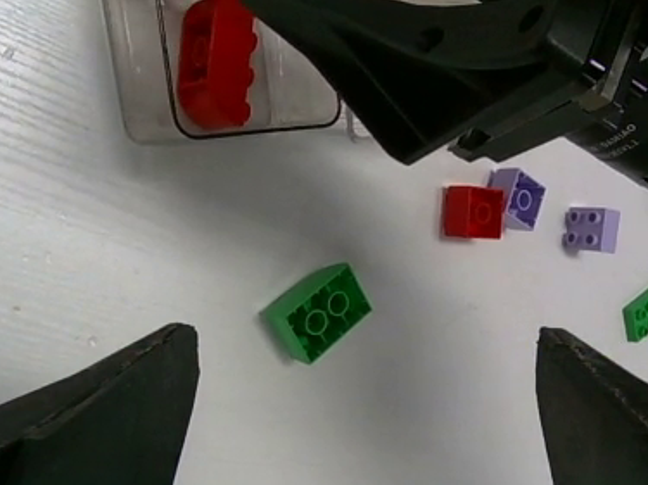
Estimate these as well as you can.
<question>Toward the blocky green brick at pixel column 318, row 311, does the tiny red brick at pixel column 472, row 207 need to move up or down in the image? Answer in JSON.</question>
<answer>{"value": "down"}</answer>
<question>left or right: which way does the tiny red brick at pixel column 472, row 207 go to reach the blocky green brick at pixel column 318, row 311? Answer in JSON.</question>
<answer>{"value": "left"}</answer>
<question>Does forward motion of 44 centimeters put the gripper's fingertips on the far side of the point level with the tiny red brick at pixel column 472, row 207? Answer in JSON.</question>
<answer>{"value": true}</answer>
